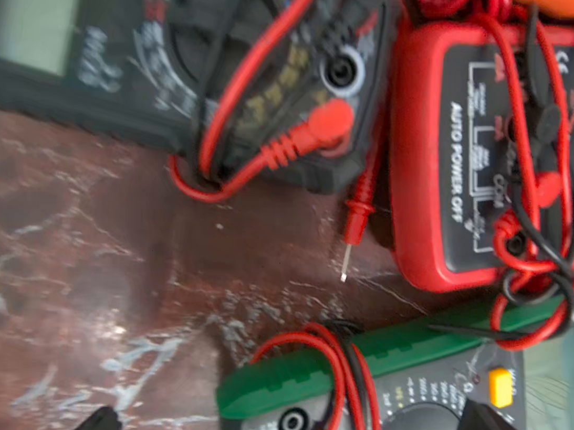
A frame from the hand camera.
Measured from the camera, the surface at 197,138 is 9.7 cm away.
Measured from the camera, the surface at 324,138 is 9.0 cm away.
Measured from the camera, the surface at 205,1 is 9.7 cm away.
Measured from the camera, the surface at 17,251 is 12.8 cm away.
